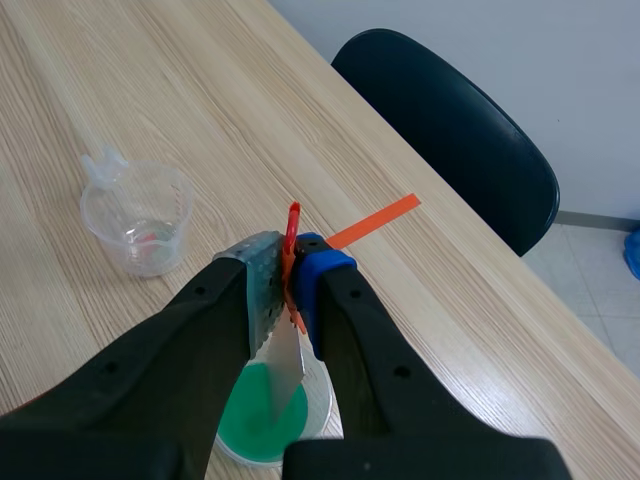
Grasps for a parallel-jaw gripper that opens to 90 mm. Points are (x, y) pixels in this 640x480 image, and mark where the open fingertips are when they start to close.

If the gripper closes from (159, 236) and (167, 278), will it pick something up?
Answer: Yes

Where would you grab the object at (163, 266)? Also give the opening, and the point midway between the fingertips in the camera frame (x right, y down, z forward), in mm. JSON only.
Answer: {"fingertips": [[66, 195], [132, 214]], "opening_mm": 63, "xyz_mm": [-215, -31, 369]}

